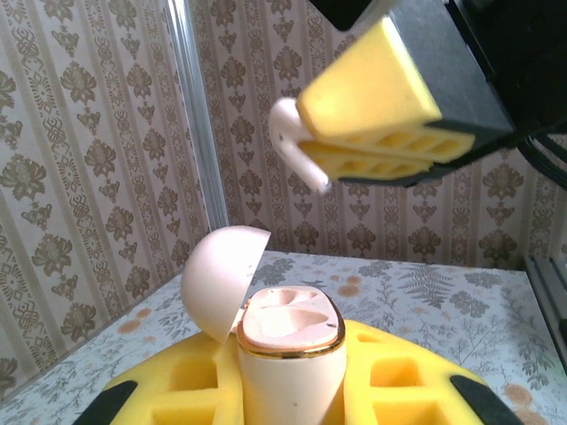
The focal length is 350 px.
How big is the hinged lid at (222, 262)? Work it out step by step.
Real size ≈ 2.3 cm
Opposite edges: (196, 324), (238, 226)
Size in the image = √((238 − 196)² + (324 − 226)²) = 107 px
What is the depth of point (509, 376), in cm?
42.7
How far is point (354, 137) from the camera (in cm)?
10.4
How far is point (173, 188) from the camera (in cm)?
83.6
